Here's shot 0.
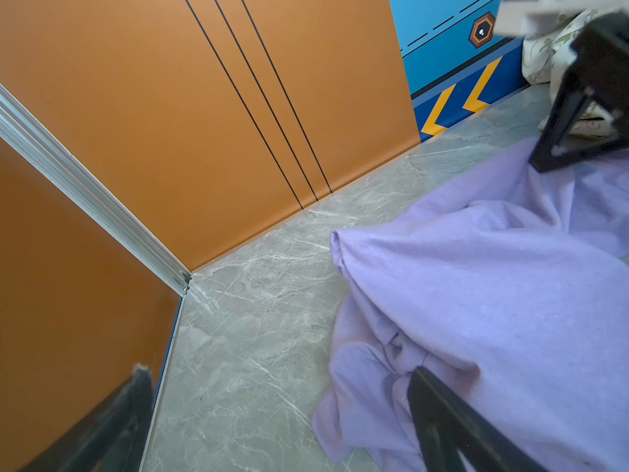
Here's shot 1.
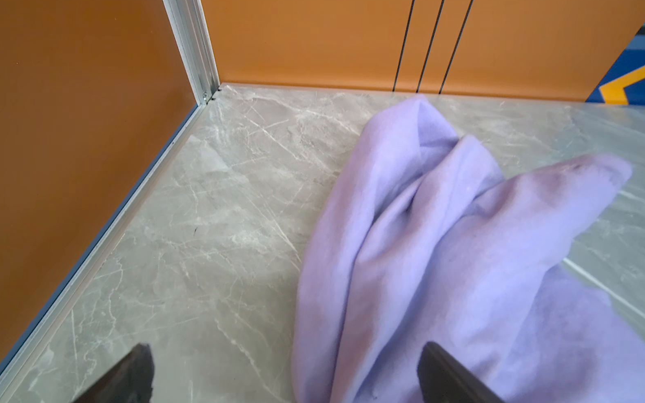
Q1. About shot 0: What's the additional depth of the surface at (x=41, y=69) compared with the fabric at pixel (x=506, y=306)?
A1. about 15.4 cm

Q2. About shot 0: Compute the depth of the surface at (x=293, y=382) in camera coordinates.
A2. about 31.9 cm

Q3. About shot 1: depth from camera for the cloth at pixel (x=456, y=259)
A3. about 18.2 cm

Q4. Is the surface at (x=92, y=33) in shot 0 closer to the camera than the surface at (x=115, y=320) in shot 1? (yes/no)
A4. no

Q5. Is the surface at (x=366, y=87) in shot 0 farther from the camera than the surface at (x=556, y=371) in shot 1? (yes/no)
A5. yes

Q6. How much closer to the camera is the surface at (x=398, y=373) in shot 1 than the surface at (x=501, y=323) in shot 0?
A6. 3.5 cm

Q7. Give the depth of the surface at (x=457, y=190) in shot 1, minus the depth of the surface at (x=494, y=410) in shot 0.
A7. 3.9 cm

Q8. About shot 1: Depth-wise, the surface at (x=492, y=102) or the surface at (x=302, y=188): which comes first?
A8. the surface at (x=302, y=188)

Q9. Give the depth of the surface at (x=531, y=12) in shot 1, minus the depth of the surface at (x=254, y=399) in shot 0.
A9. 7.3 cm

